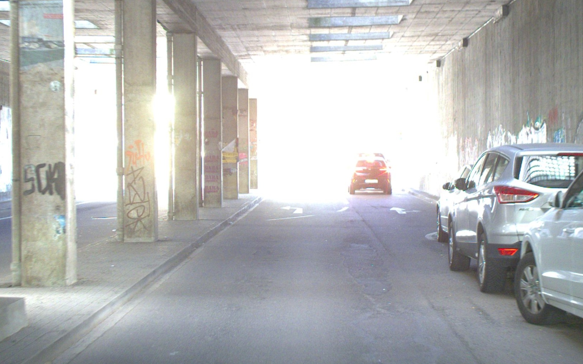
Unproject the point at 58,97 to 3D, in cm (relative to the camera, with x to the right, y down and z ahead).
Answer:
(-247, -89, 1320)

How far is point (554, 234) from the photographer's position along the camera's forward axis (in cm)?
1080

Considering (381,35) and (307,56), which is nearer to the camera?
(381,35)

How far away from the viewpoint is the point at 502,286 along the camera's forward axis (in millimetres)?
13703

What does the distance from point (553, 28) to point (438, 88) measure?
86.3 ft

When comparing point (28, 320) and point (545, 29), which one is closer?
point (28, 320)

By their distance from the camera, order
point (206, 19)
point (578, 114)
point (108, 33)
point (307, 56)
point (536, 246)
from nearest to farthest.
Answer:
1. point (536, 246)
2. point (578, 114)
3. point (206, 19)
4. point (108, 33)
5. point (307, 56)

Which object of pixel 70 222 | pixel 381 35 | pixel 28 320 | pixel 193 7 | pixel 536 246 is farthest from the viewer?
pixel 381 35

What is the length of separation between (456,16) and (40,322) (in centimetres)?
2159

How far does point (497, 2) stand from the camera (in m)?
28.1

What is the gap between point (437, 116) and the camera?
50998mm

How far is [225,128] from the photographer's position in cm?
3451

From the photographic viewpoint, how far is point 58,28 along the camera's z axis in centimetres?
1318

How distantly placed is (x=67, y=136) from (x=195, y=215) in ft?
46.8

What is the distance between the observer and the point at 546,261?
10.8 m

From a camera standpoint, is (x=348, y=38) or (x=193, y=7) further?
(x=348, y=38)

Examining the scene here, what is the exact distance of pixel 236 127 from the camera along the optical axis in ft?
136

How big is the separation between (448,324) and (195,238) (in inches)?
416

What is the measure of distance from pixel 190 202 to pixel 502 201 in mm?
14553

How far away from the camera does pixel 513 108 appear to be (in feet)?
98.4

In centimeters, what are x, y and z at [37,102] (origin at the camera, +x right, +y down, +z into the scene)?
(-269, -84, 1319)

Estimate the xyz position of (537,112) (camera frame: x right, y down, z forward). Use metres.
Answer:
(5.25, -1.48, 26.60)

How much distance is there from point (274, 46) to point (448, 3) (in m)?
9.67
